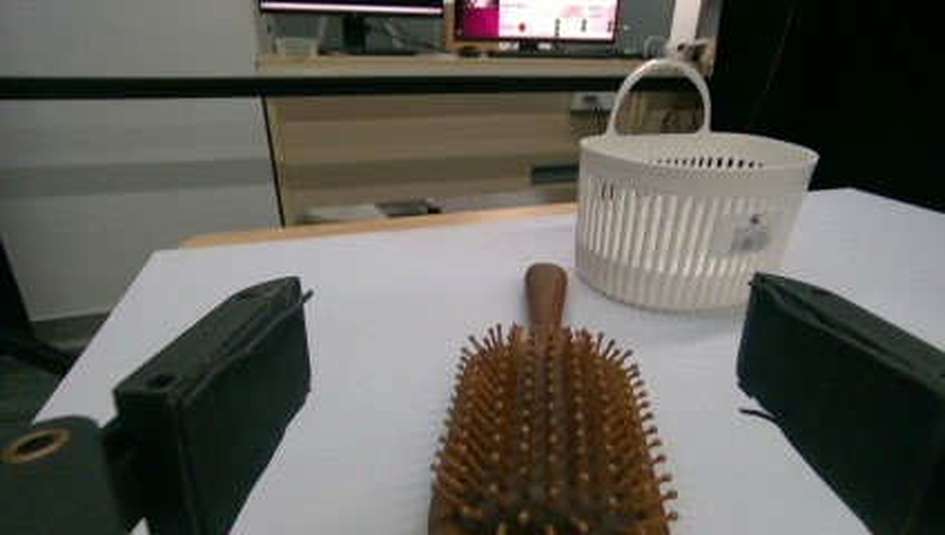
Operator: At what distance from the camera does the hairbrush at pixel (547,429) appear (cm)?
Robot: 17.6
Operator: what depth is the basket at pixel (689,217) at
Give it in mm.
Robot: 293
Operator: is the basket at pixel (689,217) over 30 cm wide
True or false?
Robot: False.
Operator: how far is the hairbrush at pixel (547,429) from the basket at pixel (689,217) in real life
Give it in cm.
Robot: 18.0
